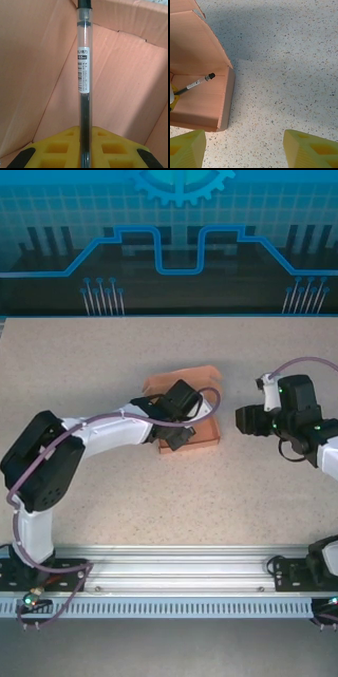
1. Checking alignment with the pen seen at x=196, y=84: does the arm go left or right?
left
2. Along the gripper's pointing direction, how far is the fingertip plane from the pen seen at x=196, y=84?
approx. 0.131 m
